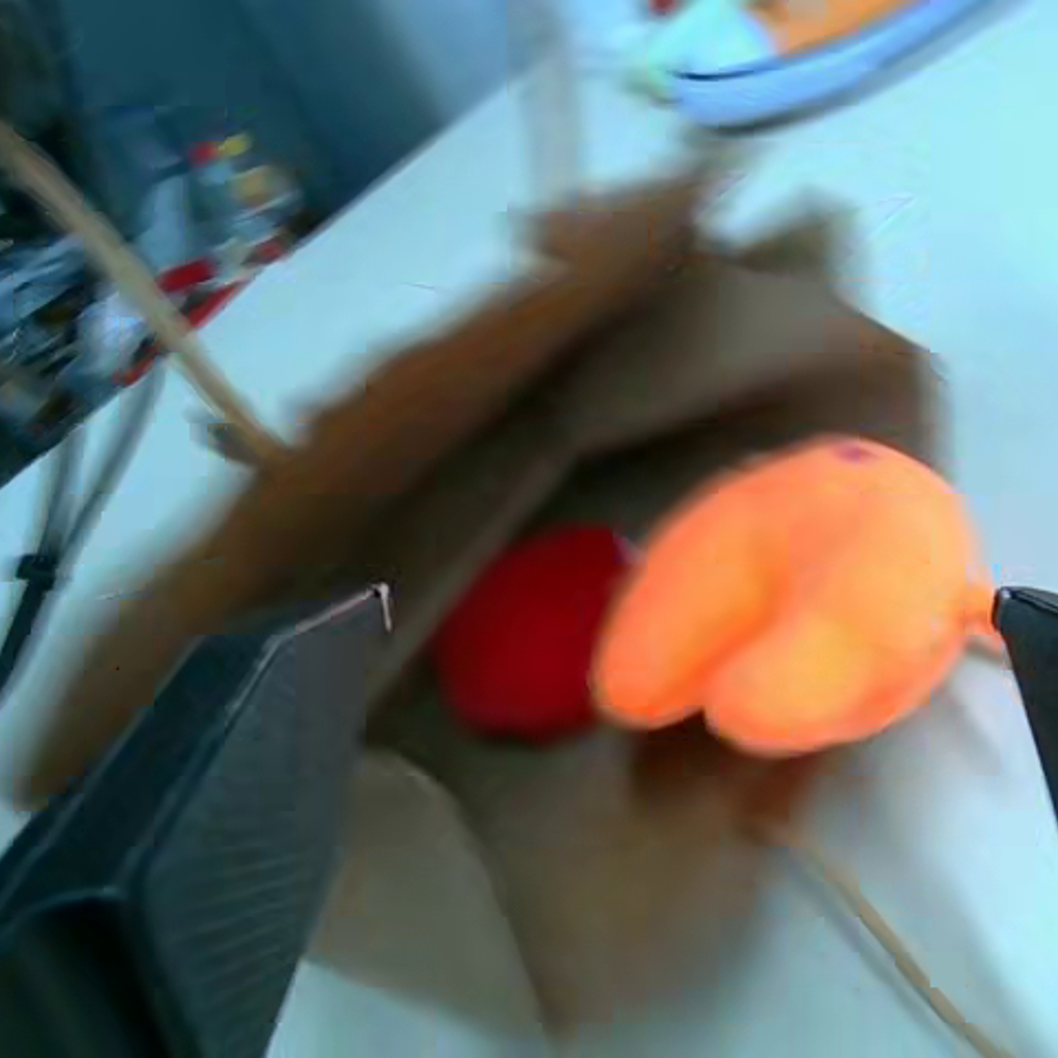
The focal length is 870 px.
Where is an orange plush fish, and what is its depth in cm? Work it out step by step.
Location: (792, 598)
Endpoints: (592, 671), (977, 543)
Size in pixels = √((977 − 592)² + (671 − 543)²) = 406 px
Physical size ≈ 9.0 cm
Depth = focal length × physical size / size in pixels = 870 × 9.0 / 406 = 19.3 cm
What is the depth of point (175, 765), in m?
0.06
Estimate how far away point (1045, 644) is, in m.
0.09
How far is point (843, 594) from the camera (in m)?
0.18
